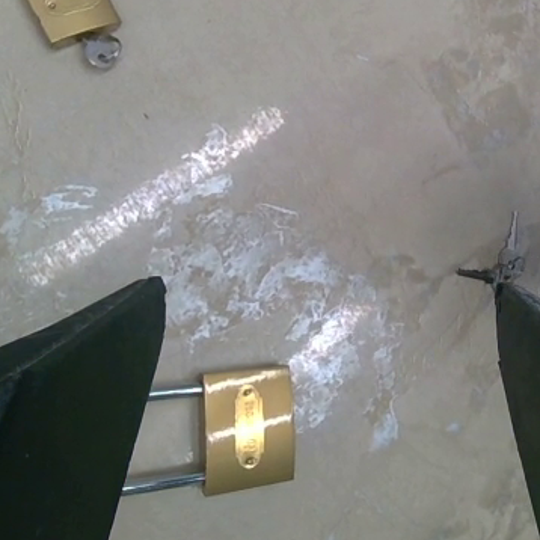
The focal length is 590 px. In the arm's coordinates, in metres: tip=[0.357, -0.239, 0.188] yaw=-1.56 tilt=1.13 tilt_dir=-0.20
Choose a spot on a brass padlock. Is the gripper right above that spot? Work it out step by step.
Brass padlock: at (73, 9)
Spot straight below the gripper: (198, 318)
Error right in the image ~ -0.075 m
Error up in the image ~ 0.148 m
Image right, in the arm's axes = (cos(yaw), sin(yaw)) = (cos(-1.56), sin(-1.56)) = (0.011, -1.000)
Image up, in the arm's axes = (-sin(yaw), cos(yaw)) = (1.000, 0.011)
Move = error right * image right + error up * image up = -0.075 * (0.011, -1.000) + 0.148 * (1.000, 0.011) = (0.147, 0.077) m
New position = tip + move = (0.357, -0.239) + (0.147, 0.077) = (0.504, -0.162) m
Length of the move = sqrt(0.147**2 + 0.077**2) = 0.166 m
Lined up (within 0.02 m)? 0.166 >= 0.02, so no
